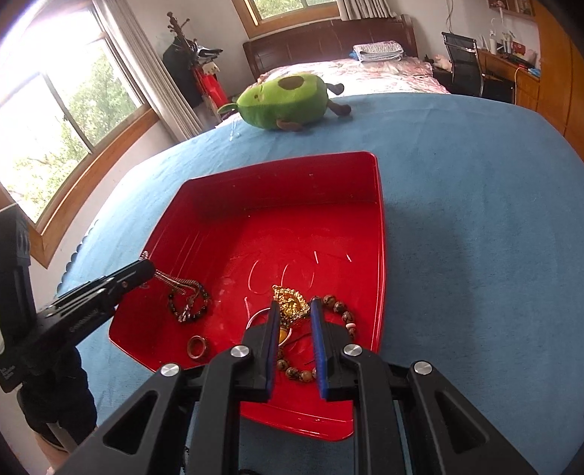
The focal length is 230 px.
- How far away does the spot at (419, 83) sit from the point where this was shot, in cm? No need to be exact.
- about 119 cm
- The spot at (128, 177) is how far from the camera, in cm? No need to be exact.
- about 69 cm
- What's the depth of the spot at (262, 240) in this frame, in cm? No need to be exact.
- about 27 cm
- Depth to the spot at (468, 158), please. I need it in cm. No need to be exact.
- about 24 cm
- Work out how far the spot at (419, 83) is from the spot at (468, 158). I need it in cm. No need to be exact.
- about 153 cm
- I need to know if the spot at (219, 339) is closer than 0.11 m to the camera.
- no
